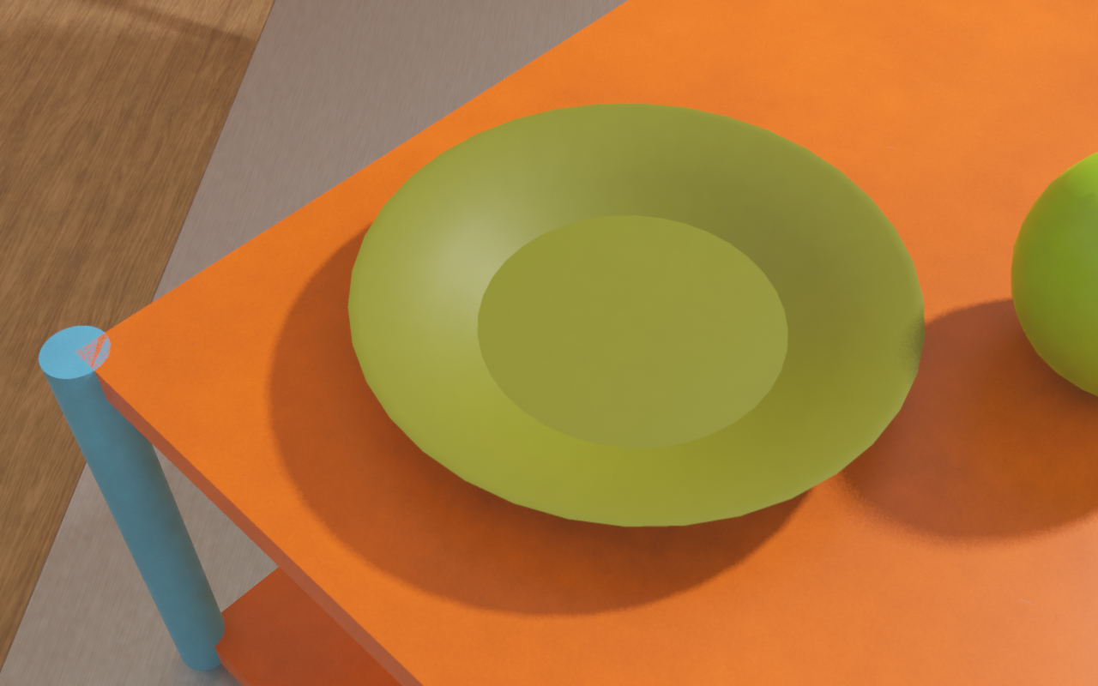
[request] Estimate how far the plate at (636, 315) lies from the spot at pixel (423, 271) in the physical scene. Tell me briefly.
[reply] Best guess: 62 millimetres.
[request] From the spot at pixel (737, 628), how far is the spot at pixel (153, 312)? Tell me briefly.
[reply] Looks like 190 millimetres.
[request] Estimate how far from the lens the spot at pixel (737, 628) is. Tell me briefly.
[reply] Approximately 304 millimetres.
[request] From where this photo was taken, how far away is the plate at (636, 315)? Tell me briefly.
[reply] It's roughly 364 millimetres from the lens.
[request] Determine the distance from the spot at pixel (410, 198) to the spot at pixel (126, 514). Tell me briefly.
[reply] Somewhere around 139 millimetres.
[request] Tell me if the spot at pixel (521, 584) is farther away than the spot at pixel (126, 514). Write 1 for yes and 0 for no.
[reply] 0
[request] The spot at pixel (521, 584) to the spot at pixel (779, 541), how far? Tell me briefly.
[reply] That's roughly 66 millimetres.
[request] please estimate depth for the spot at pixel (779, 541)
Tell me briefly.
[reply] Roughly 319 millimetres from the viewpoint.
